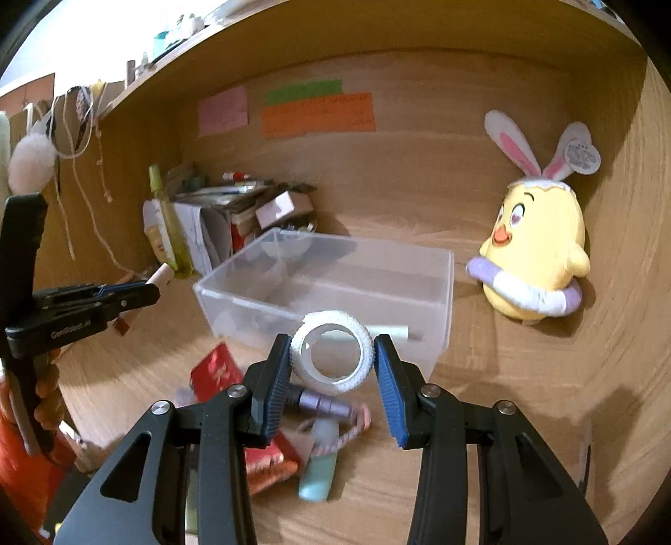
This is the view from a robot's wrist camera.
Operator: Which direction, as seen by the camera, would carry the white tape roll away from the yellow chick plush rather than toward it: right or left?
Robot: left
Operator: If the camera may only move in a straight line, which of the white tape roll or the yellow chick plush is the shorter trip to bump?
Robot: the white tape roll
Operator: Excluding the object nearer the right edge of the view, which one remains, the yellow chick plush or the white tape roll?
Robot: the white tape roll
Operator: At a constant speed, which of the yellow chick plush or the white tape roll would the camera reach later if heading straight for it?
Robot: the yellow chick plush
